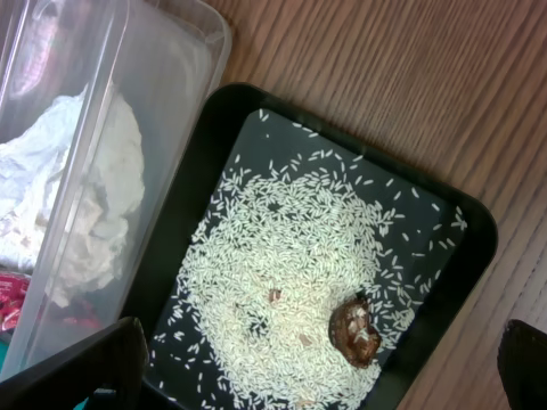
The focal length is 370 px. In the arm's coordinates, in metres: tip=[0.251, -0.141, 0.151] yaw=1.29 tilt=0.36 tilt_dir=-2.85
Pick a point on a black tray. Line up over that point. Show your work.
Black tray: at (238, 100)
Where the gripper would land: (368, 226)
Gap right in the image ≈ -0.083 m
Gap up in the image ≈ 0.082 m
Image right, in the arm's axes = (cos(yaw), sin(yaw)) = (cos(1.29), sin(1.29)) = (0.277, 0.961)
Image up, in the arm's axes = (-sin(yaw), cos(yaw)) = (-0.961, 0.277)
Move = gap right * image right + gap up * image up = -0.083 * (0.277, 0.961) + 0.082 * (-0.961, 0.277) = (-0.102, -0.057) m
New position = tip + move = (0.251, -0.141) + (-0.102, -0.057) = (0.149, -0.198) m
Length of the move = sqrt((-0.102)^2 + (-0.057)^2) = 0.117 m
Lined up to begin with (within 0.02 m)? 0.117 >= 0.02, so no
